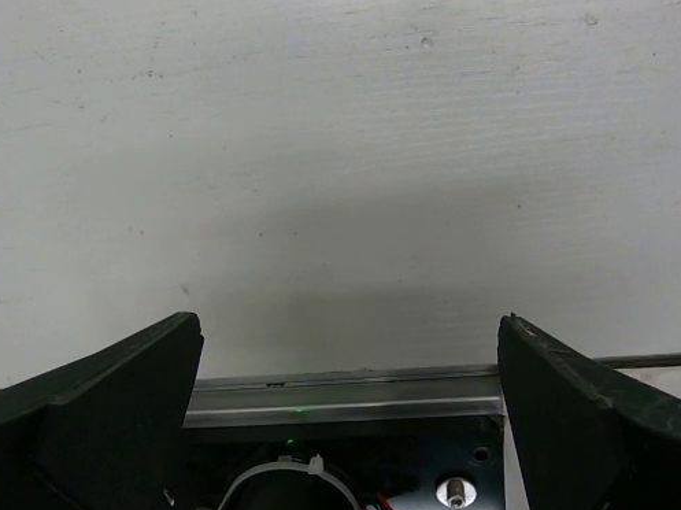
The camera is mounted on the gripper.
[request] Estimate the camera's range to pixel [577, 251].
[reply] About 202 mm.
[request] What distance is pixel [533, 203] from the camera at?
[reply] About 198 mm.
[request] depth from camera for pixel [322, 169]
[reply] About 204 mm.
